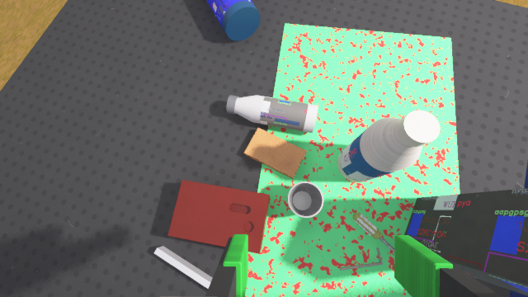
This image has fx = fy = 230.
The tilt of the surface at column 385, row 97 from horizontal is 0°.
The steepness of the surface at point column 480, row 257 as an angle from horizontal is 90°.
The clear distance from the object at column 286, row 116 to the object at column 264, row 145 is 0.7cm.
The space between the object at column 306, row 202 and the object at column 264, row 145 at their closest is 1.4cm.
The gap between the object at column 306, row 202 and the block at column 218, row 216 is 2.6cm.
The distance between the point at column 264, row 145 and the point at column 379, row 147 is 17.3cm.
